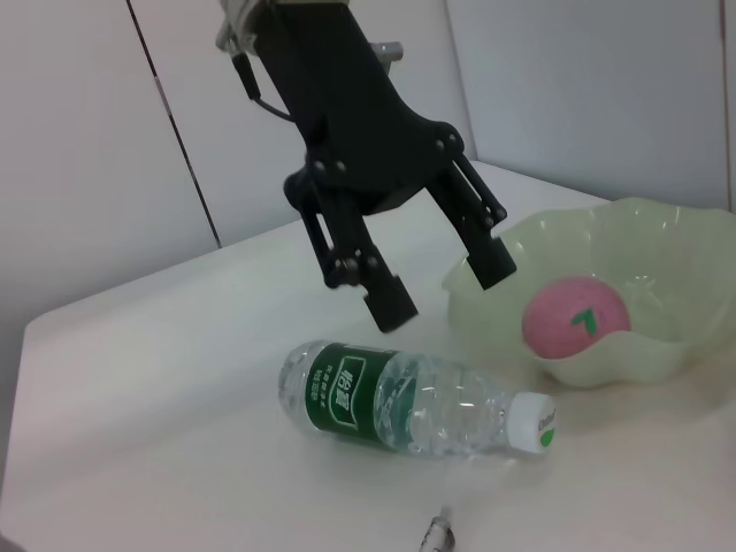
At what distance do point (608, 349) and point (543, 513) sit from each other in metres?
0.097

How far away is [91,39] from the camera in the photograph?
2.519 ft

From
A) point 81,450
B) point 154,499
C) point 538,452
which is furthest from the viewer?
point 81,450

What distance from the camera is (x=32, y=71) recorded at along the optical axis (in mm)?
756

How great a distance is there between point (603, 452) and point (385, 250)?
0.392 metres

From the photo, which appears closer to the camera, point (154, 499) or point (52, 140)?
point (154, 499)

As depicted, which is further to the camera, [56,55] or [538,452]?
[56,55]

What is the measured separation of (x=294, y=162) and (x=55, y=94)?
28.2 cm

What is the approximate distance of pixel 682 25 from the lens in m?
0.574

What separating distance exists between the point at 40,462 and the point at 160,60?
0.475 meters

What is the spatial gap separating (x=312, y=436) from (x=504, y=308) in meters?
0.173

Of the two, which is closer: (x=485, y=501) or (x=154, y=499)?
(x=485, y=501)

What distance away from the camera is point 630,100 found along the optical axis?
65.9 centimetres

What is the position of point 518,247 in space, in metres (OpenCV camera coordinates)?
(0.113, -0.024, 0.554)

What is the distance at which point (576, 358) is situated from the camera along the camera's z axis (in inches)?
15.67

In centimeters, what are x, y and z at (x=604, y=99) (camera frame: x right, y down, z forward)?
(22.5, -17.6, 69.1)

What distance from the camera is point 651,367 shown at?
16.21 inches

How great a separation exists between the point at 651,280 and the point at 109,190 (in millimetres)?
609

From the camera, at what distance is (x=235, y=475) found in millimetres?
458

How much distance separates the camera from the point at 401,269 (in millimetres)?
691

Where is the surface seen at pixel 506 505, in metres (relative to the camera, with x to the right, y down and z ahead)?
(0.070, 0.123, 0.378)

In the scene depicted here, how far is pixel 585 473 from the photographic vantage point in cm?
38.5

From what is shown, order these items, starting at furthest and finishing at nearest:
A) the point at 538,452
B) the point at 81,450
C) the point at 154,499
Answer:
the point at 81,450 → the point at 154,499 → the point at 538,452
